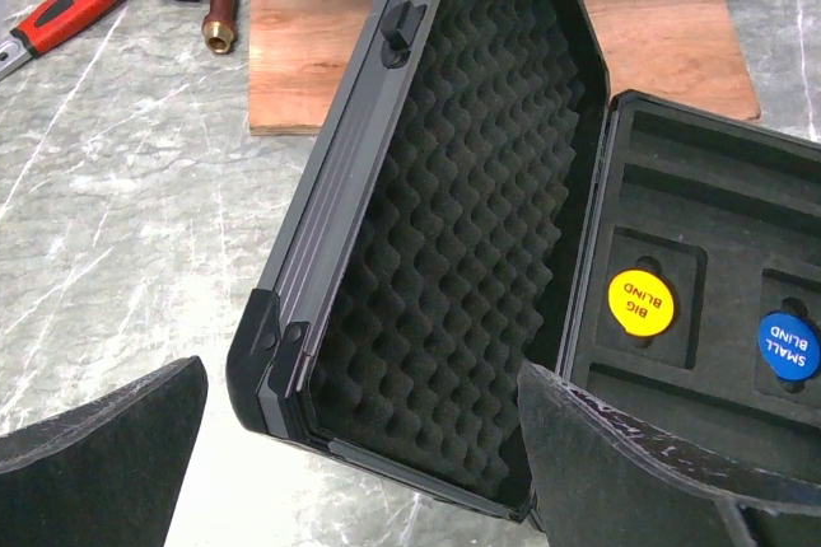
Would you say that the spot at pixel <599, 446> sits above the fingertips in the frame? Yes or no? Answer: No.
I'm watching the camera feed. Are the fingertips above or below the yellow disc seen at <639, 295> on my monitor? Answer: The fingertips appear below the yellow disc seen at <639, 295> in the 2D image.
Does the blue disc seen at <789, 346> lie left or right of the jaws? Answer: Hmm, right.
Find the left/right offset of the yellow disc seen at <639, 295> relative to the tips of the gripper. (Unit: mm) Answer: That's 186 mm right.
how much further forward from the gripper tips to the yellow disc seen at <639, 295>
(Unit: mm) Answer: Approx. 172 mm.
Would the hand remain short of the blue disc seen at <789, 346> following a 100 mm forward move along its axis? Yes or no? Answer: yes
